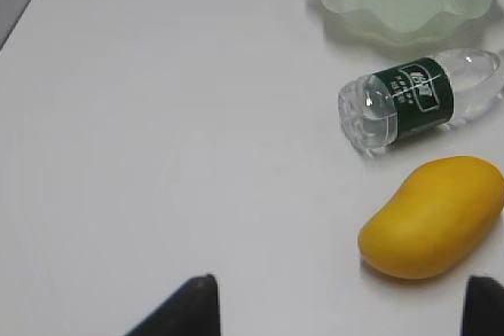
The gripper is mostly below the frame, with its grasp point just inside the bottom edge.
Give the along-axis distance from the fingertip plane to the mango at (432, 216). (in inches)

Around 9.1 inches

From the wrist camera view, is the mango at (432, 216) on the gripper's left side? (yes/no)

No

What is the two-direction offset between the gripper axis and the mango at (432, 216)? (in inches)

2.5 inches to the right, 3.4 inches down

